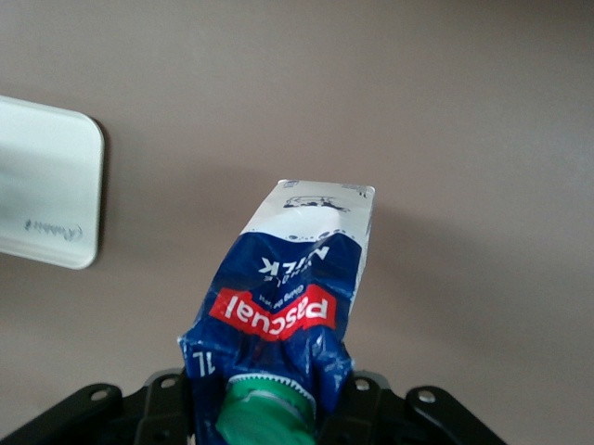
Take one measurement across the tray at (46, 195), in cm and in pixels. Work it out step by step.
Actual size ≈ 22.3 cm
Edges: (52, 107), (52, 264)
Size in the image = 264 - 107 = 157 px
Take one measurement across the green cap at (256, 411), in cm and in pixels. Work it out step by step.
Actual size ≈ 2.8 cm
Edges: (220, 411), (313, 411)
Size in the image = 313 - 220 = 93 px
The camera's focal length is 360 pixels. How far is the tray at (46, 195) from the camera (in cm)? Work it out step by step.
Distance = focal length · actual size / size in the image = 360 · 22.3 / 157 = 51.1 cm
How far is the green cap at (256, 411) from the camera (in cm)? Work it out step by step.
Distance = focal length · actual size / size in the image = 360 · 2.8 / 93 = 10.8 cm
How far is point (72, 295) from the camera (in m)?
0.541
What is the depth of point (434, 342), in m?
0.496
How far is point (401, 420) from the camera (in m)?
0.104
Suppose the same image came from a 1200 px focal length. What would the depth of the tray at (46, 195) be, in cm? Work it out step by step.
Distance = focal length · actual size / size in the image = 1200 · 22.3 / 157 = 170.4 cm
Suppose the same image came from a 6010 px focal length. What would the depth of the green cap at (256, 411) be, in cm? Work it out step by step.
Distance = focal length · actual size / size in the image = 6010 · 2.8 / 93 = 180.9 cm
